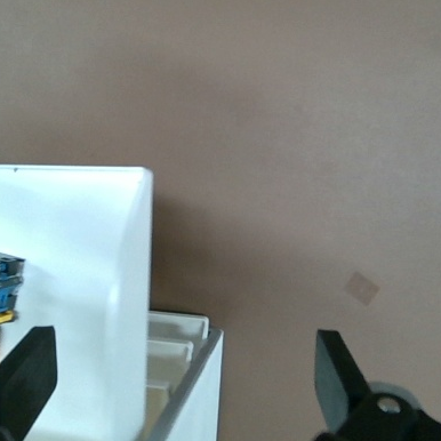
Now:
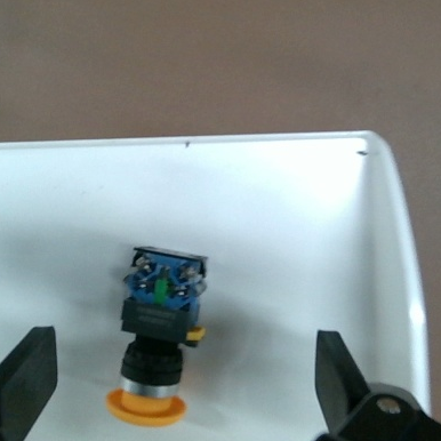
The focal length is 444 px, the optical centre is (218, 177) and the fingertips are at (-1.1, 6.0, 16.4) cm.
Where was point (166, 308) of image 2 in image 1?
out of view
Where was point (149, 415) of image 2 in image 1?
out of view
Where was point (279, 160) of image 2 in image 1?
[79, 185]
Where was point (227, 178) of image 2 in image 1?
[43, 198]
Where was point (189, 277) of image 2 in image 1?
out of view
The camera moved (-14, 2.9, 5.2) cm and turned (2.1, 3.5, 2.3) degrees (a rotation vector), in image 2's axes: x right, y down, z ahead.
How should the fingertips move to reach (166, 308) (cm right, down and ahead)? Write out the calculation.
Match in image 1: out of view, so can't triangulate
Depth ≈ 20.5 cm
Right of the camera = (x - centre x) · depth / focal length = (166 - 218) · 20.5 / 444 = -2.4 cm
Down from the camera = (y - centre y) · depth / focal length = (308 - 177) · 20.5 / 444 = 6.0 cm
Offset = (right, down, depth) - fingertips = (-2.4, 6.0, 20.5) - (-1.1, 6.0, 16.4) = (-1.3, 0.0, 4.1) cm
Between the fingers? no
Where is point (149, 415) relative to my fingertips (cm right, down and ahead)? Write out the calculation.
Match in image 1: out of view, so can't triangulate
Depth ≈ 20.3 cm
Right of the camera = (x - centre x) · depth / focal length = (149 - 218) · 20.3 / 444 = -3.2 cm
Down from the camera = (y - centre y) · depth / focal length = (415 - 177) · 20.3 / 444 = 10.9 cm
Offset = (right, down, depth) - fingertips = (-3.2, 10.9, 20.3) - (-1.1, 6.0, 16.4) = (-2.1, 4.9, 3.9) cm
Between the fingers? no
